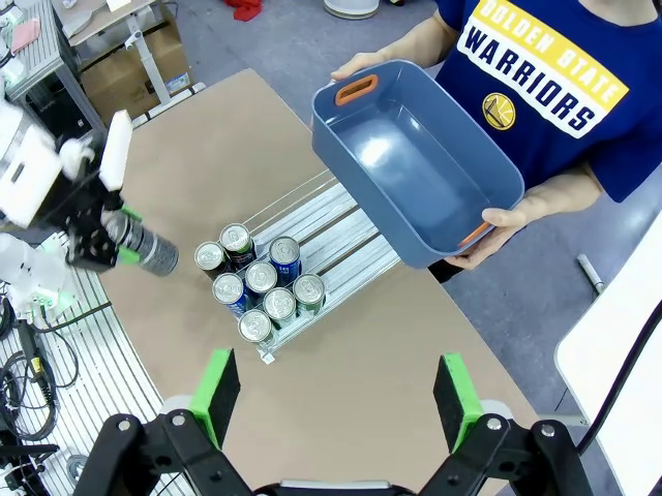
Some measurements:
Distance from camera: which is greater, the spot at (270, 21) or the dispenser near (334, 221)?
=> The spot at (270, 21) is further away.
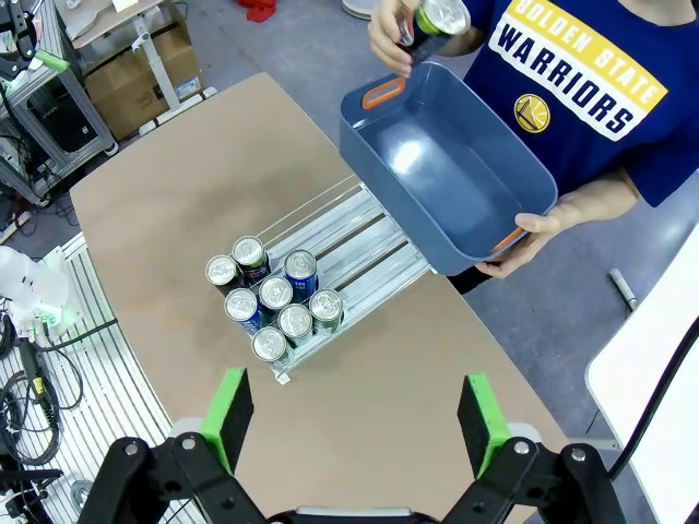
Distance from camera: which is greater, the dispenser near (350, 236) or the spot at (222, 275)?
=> The dispenser near (350, 236) is further away.
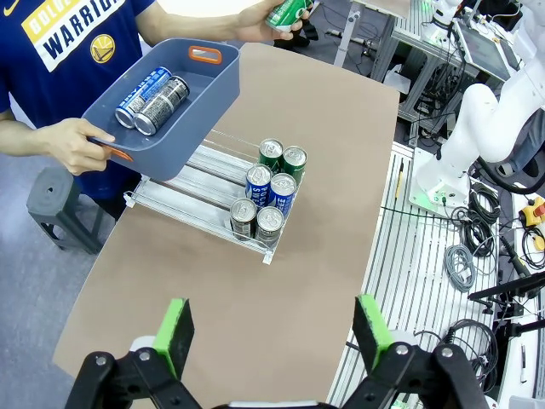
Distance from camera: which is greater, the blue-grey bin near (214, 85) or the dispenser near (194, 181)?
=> The dispenser is further away.
